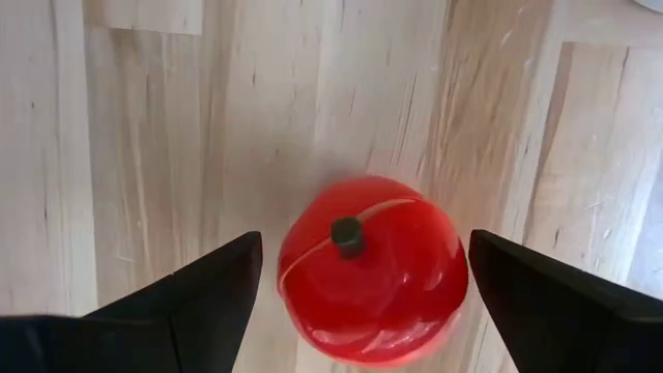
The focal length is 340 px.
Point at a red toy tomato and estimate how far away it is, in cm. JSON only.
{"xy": [373, 270], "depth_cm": 9.3}
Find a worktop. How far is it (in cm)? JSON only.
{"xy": [146, 124], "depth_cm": 13.1}
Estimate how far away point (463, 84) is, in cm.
12.6
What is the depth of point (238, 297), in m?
0.087
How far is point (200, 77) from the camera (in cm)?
12.7
